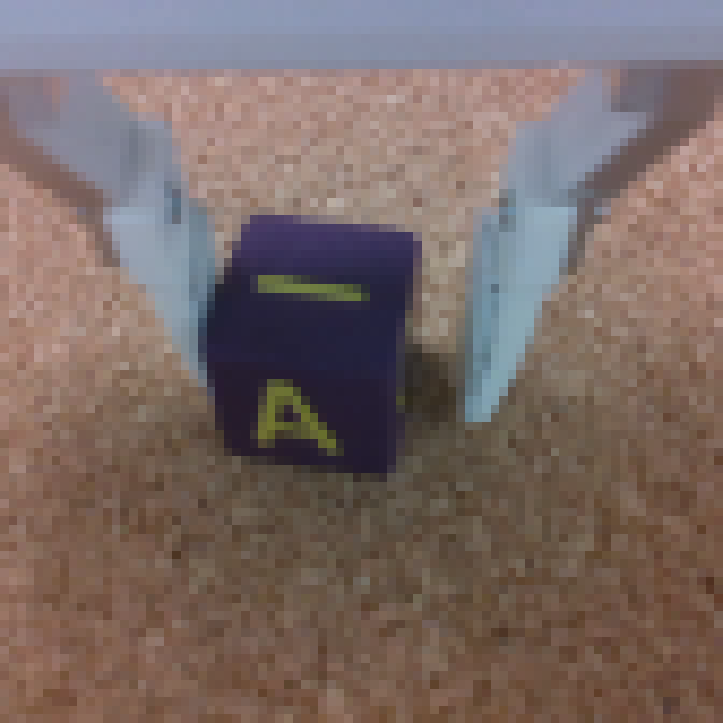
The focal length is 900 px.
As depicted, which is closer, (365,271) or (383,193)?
(365,271)

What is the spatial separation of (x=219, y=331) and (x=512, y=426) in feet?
0.213

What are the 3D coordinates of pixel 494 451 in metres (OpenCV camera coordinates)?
(0.025, 0.018, 0.183)

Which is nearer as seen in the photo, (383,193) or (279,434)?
(279,434)

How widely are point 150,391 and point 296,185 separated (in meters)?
0.070

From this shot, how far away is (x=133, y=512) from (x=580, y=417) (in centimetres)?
9.2

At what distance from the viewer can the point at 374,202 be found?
0.744 ft

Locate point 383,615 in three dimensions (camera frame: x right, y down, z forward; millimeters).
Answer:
(2, 46, 163)

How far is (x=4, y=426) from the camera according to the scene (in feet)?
0.622

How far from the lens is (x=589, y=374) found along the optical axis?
0.194 meters

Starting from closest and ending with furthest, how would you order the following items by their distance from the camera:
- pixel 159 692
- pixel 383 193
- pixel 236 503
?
pixel 159 692, pixel 236 503, pixel 383 193

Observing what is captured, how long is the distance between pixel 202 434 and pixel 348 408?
4.1cm

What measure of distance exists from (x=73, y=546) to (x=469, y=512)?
76 millimetres

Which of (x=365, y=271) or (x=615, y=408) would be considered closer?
(x=365, y=271)

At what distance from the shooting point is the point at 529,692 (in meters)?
0.155

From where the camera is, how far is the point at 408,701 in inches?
6.08

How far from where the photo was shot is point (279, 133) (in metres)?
0.244

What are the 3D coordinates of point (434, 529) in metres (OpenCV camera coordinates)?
(0.012, 0.032, 0.173)

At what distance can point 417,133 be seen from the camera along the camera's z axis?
242mm

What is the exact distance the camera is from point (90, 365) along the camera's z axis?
0.198m

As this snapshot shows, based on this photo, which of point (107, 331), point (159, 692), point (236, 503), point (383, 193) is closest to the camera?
point (159, 692)

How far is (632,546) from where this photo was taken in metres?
0.170

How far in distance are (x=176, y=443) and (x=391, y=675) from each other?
0.064 metres
